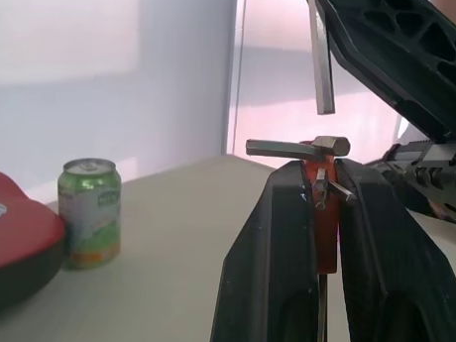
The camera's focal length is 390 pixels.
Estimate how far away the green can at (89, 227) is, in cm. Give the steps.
Actual span ≈ 12.5 cm
Edges: (89, 158), (89, 267)
Span in the image = 267 − 158 = 109 px
Distance from the camera = focal length × actual span ÷ span in the image = 390 × 12.5 ÷ 109 = 44.7 cm
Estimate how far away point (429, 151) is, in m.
0.12
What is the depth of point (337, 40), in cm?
10.8
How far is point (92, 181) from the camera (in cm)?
42.7
